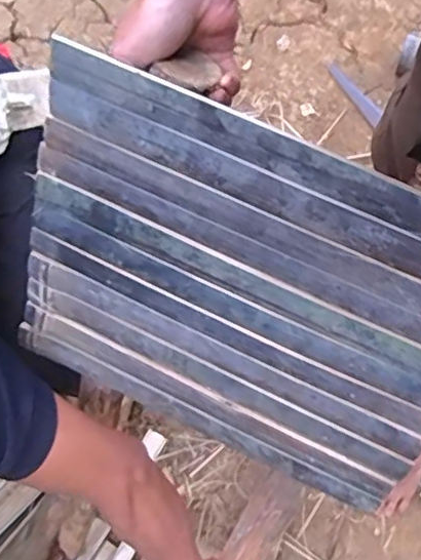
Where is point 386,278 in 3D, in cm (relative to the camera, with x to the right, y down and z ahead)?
(13.4, -0.1, 45.7)

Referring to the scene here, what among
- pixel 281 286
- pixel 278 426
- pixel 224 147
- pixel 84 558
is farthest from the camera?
pixel 84 558

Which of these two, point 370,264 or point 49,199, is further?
point 49,199

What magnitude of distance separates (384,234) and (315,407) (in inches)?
7.84

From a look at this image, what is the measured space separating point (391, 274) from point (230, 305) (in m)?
0.142

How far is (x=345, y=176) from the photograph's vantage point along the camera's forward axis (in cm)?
42.1

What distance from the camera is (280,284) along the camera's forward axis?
1.635 feet

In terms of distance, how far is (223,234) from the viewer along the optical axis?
0.491 meters

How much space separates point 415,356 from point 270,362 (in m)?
0.130

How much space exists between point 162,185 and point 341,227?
0.470 ft

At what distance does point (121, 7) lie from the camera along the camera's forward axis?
1691 mm

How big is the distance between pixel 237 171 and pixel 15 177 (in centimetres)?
46.8

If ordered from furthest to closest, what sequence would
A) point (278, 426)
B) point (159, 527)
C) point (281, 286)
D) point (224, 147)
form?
point (159, 527)
point (278, 426)
point (281, 286)
point (224, 147)

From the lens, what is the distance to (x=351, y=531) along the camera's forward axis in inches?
46.43

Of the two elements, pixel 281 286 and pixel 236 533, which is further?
pixel 236 533

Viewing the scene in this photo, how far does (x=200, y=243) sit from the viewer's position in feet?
1.656

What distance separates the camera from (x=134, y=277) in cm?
55.5

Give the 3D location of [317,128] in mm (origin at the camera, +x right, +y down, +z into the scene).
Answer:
(262, -367, 1478)

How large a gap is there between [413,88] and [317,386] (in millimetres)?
361

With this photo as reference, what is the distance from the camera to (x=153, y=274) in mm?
545

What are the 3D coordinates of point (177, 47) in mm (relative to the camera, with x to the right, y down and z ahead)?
(-22, -164, 441)

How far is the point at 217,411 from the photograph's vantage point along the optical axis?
618mm

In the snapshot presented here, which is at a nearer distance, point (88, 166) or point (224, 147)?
point (224, 147)
